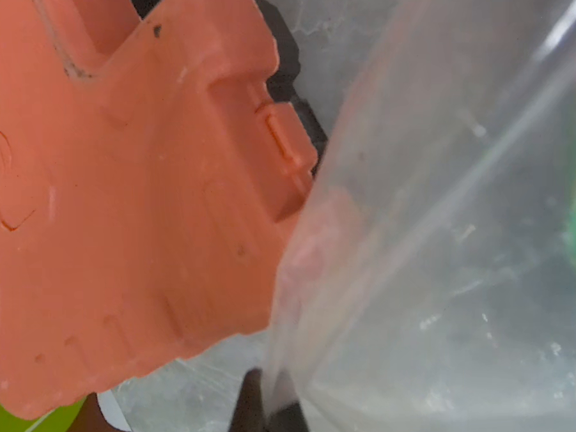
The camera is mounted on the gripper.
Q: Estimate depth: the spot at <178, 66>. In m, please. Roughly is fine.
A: 0.11
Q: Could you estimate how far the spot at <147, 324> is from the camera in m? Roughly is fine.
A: 0.14
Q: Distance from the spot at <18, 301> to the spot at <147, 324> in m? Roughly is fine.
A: 0.07
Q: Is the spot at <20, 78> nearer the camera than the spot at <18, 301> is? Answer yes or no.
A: Yes
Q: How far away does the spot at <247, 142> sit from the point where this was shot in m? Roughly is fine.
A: 0.11
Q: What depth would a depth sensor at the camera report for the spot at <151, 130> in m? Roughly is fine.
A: 0.12
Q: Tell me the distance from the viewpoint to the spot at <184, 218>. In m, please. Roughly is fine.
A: 0.12
